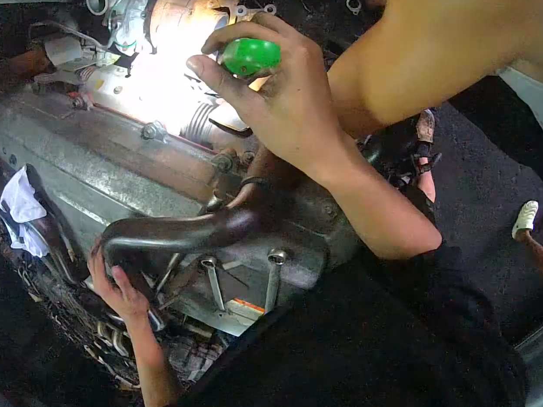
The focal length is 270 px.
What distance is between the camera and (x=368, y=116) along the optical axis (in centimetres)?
24.0

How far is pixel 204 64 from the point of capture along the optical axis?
173 millimetres

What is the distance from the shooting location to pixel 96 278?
35.6cm

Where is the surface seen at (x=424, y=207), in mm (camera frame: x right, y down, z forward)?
(413, 11, 637)

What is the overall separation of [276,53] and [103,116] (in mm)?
410

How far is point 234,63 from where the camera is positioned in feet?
0.545

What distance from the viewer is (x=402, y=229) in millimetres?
262

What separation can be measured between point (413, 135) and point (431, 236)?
889mm

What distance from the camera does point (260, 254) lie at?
36.8 centimetres

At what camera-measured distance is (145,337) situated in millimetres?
374

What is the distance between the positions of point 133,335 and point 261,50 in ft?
1.452

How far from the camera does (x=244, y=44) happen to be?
0.446 feet

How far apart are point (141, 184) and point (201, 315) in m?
0.299

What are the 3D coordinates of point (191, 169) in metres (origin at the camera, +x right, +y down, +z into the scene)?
(-0.124, -0.053, 0.398)

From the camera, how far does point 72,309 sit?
3.116 ft

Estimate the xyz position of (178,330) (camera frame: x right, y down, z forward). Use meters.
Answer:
(-0.427, 0.600, 1.094)

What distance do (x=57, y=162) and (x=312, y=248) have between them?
44.1 centimetres

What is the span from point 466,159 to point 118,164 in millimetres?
1304
